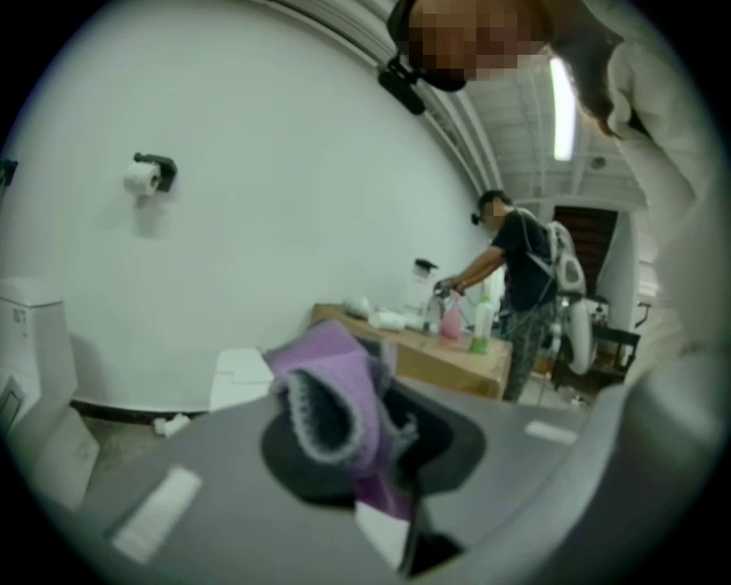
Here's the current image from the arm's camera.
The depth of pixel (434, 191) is 1.50 m.
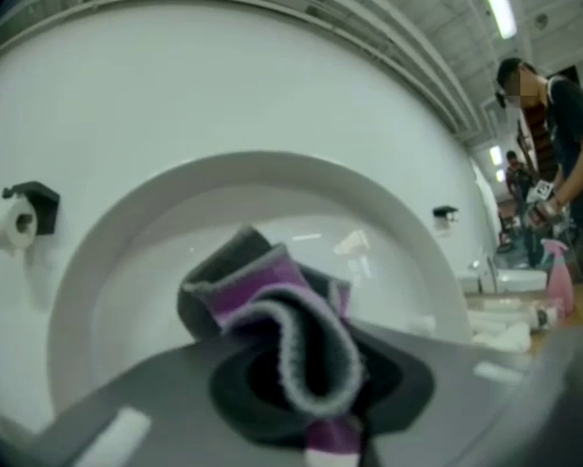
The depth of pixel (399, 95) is 1.09 m.
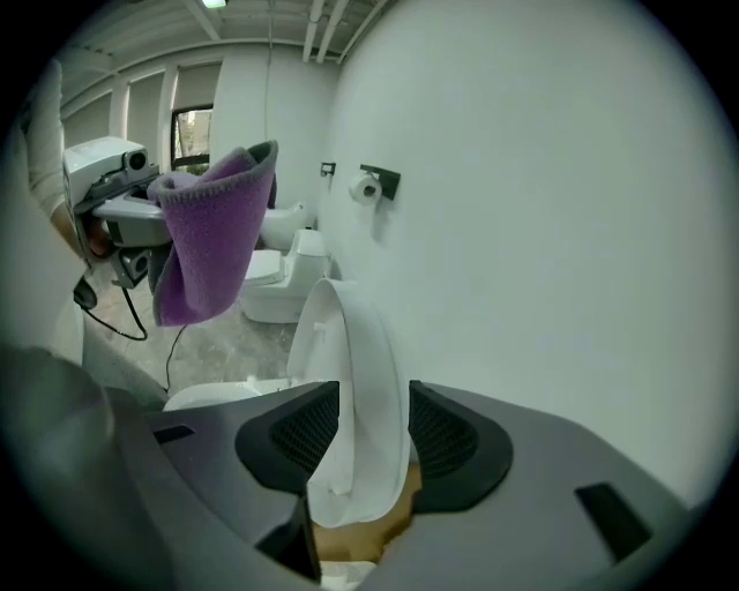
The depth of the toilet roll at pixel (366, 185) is 0.55 m.
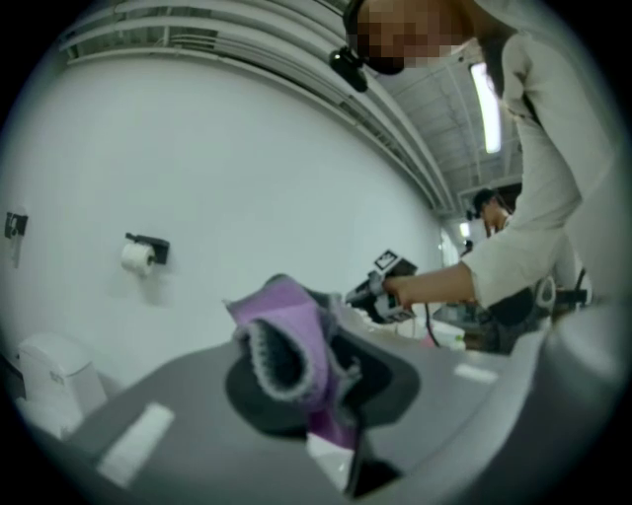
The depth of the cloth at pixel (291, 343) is 0.08 m.
